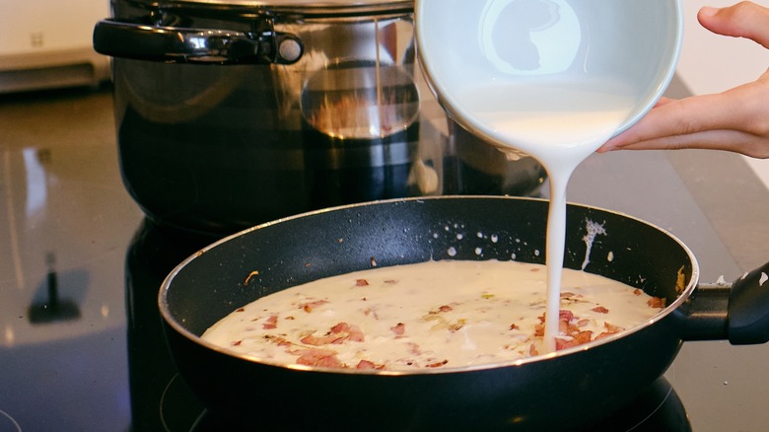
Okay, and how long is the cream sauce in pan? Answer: I'd put the cream sauce in pan at 24.9 centimeters.
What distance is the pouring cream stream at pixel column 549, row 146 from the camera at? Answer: Looks like 75.7 centimeters.
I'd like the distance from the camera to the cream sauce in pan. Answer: It's about 82.9 centimeters away.
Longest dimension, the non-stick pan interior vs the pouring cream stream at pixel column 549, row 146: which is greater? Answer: the non-stick pan interior
